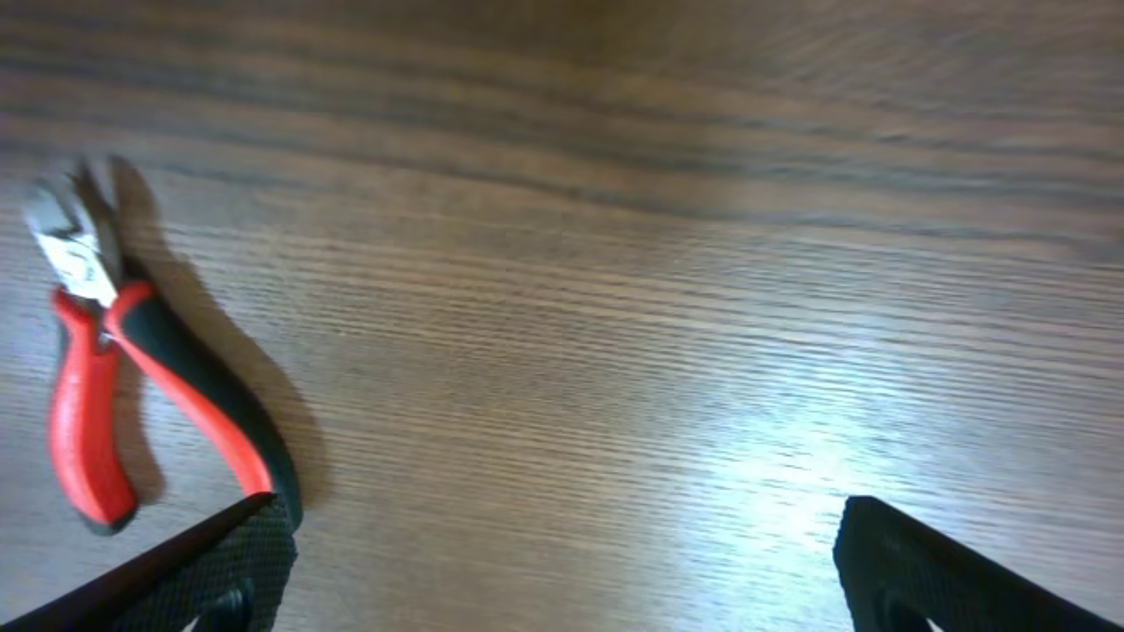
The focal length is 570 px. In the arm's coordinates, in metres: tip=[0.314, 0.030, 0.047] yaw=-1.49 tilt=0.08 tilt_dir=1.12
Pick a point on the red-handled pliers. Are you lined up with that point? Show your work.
Red-handled pliers: pixel (115, 315)
Where the gripper would land: (573, 365)
Offset right in the picture ~ -0.114 m
Offset up in the picture ~ 0.014 m
Picture right, in the arm's axes = (cos(yaw), sin(yaw)) = (cos(-1.49), sin(-1.49)) = (0.081, -0.997)
Picture up, in the arm's axes = (-sin(yaw), cos(yaw)) = (0.997, 0.081)
Move = offset right * picture right + offset up * picture up = -0.114 * (0.081, -0.997) + 0.014 * (0.997, 0.081) = (0.005, 0.115) m
Goal = tip + move = (0.314, 0.030) + (0.005, 0.115) = (0.319, 0.145) m
Length of the move = sqrt(0.005**2 + 0.115**2) = 0.115 m
Lined up (within 0.02 m)? 0.115 >= 0.02, so no
